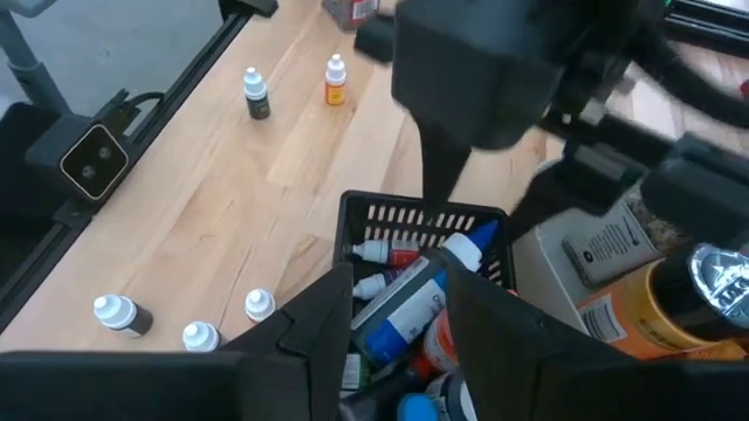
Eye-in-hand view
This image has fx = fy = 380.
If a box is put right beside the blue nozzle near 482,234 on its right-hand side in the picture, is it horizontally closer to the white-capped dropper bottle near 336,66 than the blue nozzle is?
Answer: No.
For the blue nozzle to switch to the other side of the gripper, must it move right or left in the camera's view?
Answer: Left.
